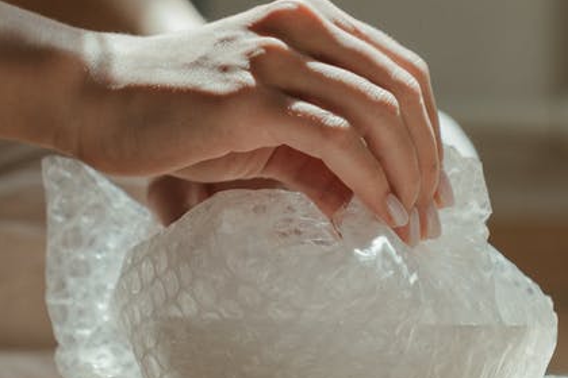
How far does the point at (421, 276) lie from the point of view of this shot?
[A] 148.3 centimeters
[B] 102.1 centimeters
B
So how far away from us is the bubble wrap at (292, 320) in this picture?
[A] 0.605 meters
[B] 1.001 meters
B
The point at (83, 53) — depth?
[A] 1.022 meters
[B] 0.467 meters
A
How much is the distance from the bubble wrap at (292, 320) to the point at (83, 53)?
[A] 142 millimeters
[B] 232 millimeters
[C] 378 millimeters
A
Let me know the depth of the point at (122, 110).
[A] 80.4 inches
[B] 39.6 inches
B
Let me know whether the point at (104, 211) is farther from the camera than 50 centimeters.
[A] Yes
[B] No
A
